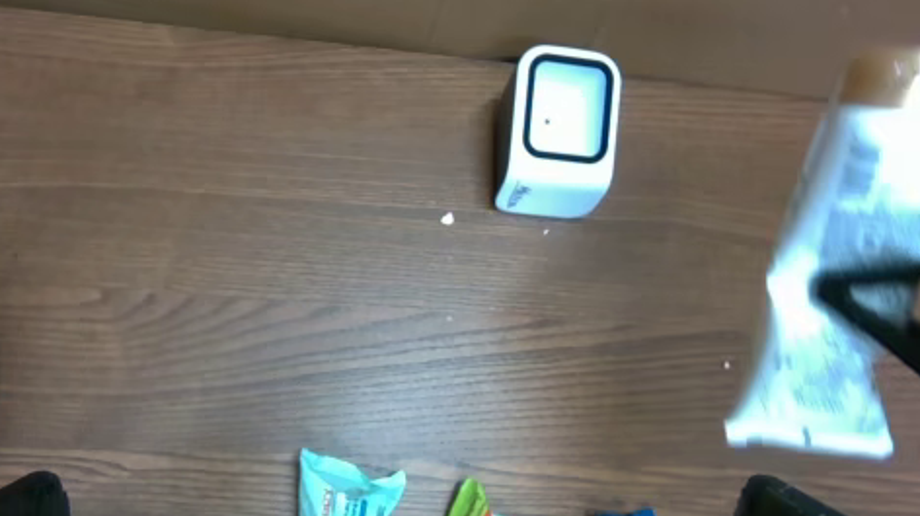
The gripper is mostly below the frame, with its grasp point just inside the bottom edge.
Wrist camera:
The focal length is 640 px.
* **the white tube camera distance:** 28.5 cm.
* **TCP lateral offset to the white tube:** 21.4 cm to the right.
